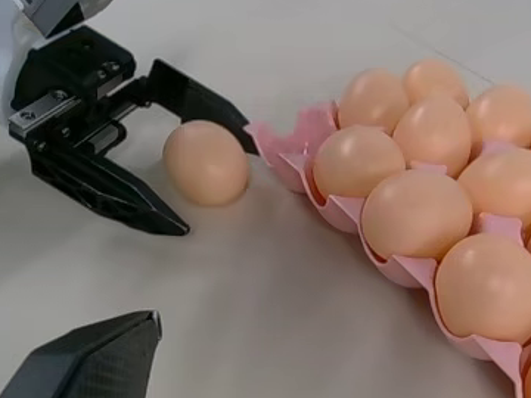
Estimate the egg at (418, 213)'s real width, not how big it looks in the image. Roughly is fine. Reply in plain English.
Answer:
It's about 5 cm across.
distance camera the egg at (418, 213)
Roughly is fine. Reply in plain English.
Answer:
Close to 24 cm.
